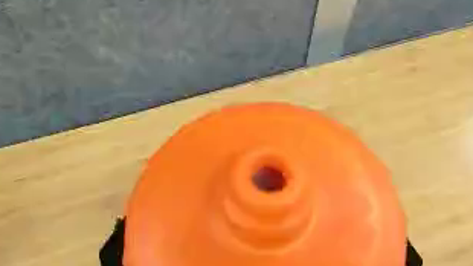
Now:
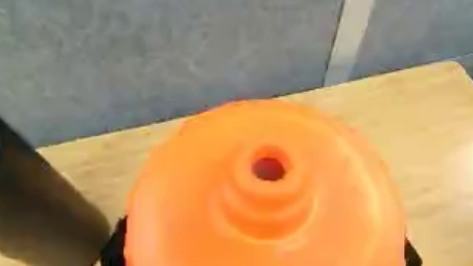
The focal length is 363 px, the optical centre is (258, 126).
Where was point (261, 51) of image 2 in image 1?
[206, 17]
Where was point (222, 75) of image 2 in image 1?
[152, 55]
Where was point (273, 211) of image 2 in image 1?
moved
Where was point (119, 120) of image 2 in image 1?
[10, 125]
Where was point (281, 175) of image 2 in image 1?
moved
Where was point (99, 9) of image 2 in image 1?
out of view
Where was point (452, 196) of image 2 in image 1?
out of view
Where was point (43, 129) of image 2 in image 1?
out of view
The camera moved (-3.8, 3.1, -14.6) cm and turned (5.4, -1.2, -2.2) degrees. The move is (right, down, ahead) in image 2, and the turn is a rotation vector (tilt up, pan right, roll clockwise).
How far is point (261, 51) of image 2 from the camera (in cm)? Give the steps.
In image 1: (206, 17)
Lens distortion: small
Without the rotation = (206, 17) rotated by (-5.4, 1.2, 2.2) degrees = (218, 52)
Parallax in x = 218 - 261 = -43 px
Pixels from centre = 218 - 258 = -40 px
Depth = (focal length * move right - pixels from centre * move ahead) / parallax = (363 * (-3.8) - (-40) * (-14.6)) / (-43) = (-1379.4 - 584) / (-43) = -1963.4 / (-43) = 45.7 cm
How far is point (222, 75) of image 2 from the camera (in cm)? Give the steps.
In image 1: (152, 55)
Lens distortion: small
Without the rotation = (152, 55) rotated by (-5.4, 1.2, 2.2) degrees = (164, 87)
Parallax in x = 164 - 222 = -58 px
Pixels from centre = 164 - 258 = -94 px
Depth = (focal length * move right - pixels from centre * move ahead) / parallax = (363 * (-3.8) - (-94) * (-14.6)) / (-58) = (-1379.4 - 1372.4) / (-58) = -2751.8 / (-58) = 47.4 cm
